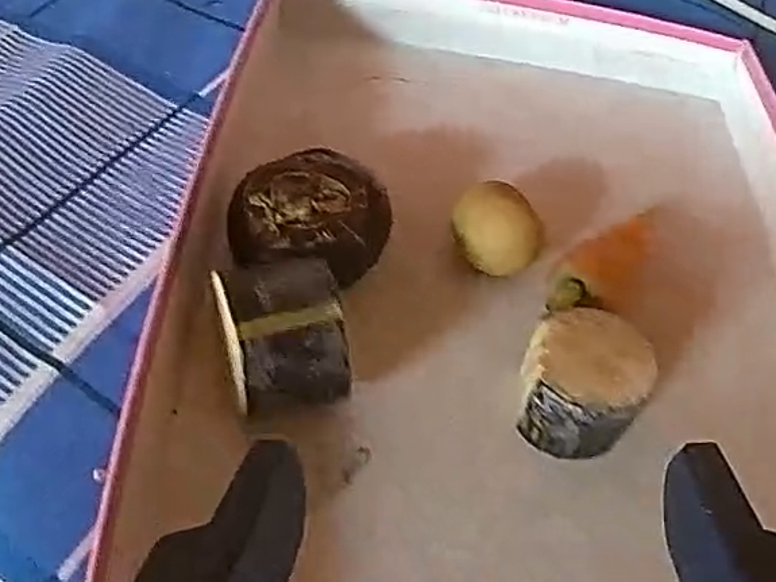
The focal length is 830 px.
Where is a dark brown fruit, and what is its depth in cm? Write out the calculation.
Position in the image: (319, 203)
Endpoints: (232, 195), (390, 230)
Apparent span = sqrt((390 - 232)**2 + (230 - 195)**2) = 162 px
Actual span ~ 4.3 cm
Depth = focal length * actual span / apparent span = 830 * 4.3 / 162 = 22.0 cm
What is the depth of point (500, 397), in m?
0.209
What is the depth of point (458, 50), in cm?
30.8
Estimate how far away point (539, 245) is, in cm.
22.8
